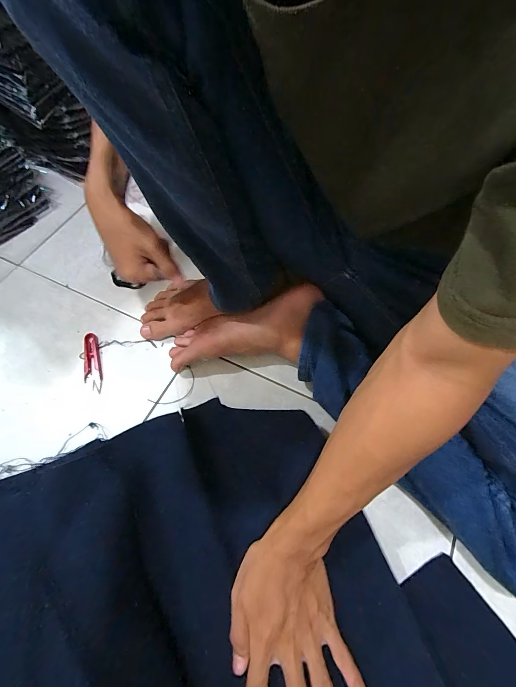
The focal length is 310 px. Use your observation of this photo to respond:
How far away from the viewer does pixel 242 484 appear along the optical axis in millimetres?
353

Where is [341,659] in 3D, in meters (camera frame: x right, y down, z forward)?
(0.079, 0.301, 0.294)

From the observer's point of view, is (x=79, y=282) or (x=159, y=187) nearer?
(x=159, y=187)

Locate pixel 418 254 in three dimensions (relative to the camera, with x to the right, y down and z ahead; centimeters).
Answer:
(16.8, -9.3, 32.3)

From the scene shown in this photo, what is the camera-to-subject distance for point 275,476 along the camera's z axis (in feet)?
1.160

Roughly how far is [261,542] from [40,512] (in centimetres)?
25.7

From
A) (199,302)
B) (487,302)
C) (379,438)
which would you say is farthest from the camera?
(199,302)

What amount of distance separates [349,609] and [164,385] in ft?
1.109

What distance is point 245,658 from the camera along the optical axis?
29.5 centimetres

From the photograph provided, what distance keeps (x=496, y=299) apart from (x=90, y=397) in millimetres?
471

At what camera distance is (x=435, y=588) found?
1.065 feet

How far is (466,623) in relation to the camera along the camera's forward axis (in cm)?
30.9

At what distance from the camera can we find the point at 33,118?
1.721ft

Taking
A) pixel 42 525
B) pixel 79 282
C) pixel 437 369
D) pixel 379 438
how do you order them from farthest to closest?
pixel 79 282
pixel 42 525
pixel 379 438
pixel 437 369

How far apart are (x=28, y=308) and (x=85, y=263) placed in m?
0.124

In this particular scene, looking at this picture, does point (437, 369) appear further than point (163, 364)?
No

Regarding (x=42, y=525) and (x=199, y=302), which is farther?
(x=199, y=302)

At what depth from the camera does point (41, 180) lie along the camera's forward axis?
0.607m

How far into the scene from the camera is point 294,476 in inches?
13.80

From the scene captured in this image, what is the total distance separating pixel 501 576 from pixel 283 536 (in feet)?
0.648

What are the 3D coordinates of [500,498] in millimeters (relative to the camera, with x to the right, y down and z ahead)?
(219, 140, 280)

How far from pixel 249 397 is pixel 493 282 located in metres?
0.324

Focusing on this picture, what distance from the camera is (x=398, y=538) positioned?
350 millimetres
